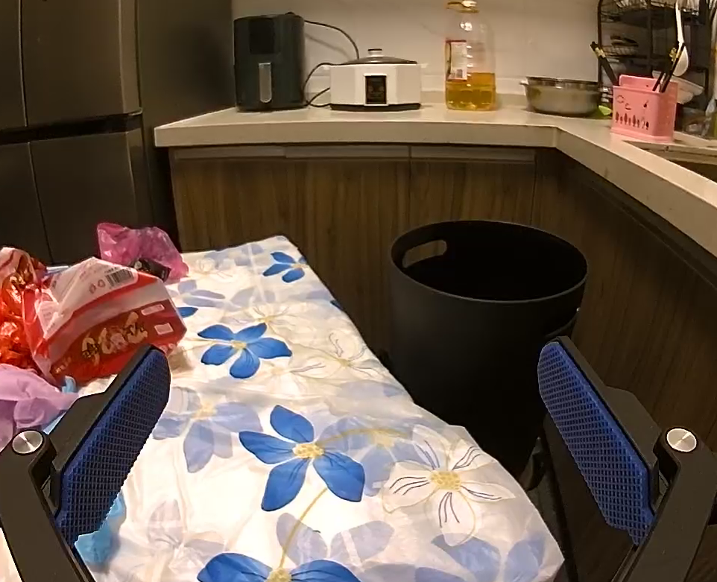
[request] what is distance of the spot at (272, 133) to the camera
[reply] about 99.2 cm
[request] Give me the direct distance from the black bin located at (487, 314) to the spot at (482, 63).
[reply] about 106.6 cm
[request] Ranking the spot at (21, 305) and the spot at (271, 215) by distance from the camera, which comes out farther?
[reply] the spot at (271, 215)
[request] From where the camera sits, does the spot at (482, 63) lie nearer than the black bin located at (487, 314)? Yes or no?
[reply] no
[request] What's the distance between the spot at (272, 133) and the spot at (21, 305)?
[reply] about 75.4 cm
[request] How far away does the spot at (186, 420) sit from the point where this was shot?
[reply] about 35.5 cm
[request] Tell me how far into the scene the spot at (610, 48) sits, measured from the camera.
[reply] about 121.6 cm
